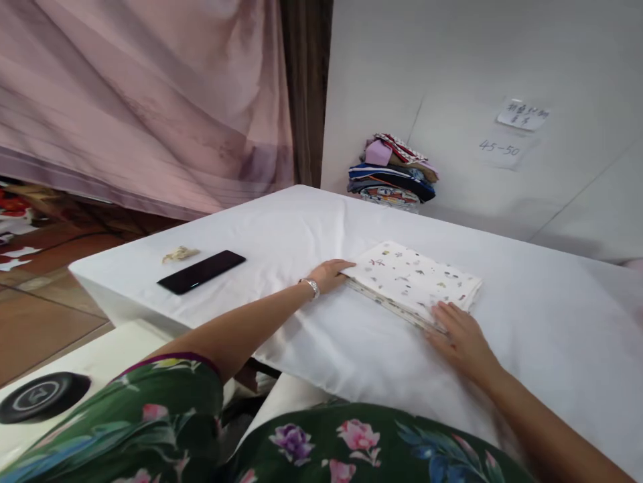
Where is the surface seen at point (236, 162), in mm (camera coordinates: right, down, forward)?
(-446, -573, 1272)

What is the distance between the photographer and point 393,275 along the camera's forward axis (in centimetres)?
47.7

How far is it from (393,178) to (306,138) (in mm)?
1001

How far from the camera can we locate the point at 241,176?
4.738ft

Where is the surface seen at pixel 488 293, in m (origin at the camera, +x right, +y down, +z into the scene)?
(0.416, 0.173, 0.442)

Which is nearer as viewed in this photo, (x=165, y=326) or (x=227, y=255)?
(x=227, y=255)

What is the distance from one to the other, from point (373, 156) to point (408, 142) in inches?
10.38

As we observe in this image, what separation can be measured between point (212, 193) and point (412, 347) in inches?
47.68

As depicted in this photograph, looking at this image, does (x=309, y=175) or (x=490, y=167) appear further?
(x=309, y=175)

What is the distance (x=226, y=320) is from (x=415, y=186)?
3.320 ft

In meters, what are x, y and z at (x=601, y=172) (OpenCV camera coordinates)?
(1.366, -0.454, 0.752)

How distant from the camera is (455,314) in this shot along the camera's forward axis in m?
0.33

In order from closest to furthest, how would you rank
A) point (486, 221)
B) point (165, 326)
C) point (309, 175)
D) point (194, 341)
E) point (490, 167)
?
point (194, 341), point (165, 326), point (490, 167), point (486, 221), point (309, 175)

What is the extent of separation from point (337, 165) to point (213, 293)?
1.12 m

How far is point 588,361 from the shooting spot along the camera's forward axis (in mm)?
319

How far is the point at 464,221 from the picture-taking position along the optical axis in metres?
1.22

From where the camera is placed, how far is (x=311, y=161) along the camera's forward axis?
1.72 m

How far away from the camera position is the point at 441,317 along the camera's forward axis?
0.34 metres

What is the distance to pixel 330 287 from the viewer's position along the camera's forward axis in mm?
449

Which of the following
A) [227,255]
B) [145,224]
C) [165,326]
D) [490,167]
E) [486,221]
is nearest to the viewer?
[227,255]

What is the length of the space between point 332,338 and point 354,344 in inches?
1.61

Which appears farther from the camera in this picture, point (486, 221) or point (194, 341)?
point (486, 221)

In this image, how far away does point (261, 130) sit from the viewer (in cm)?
138.5
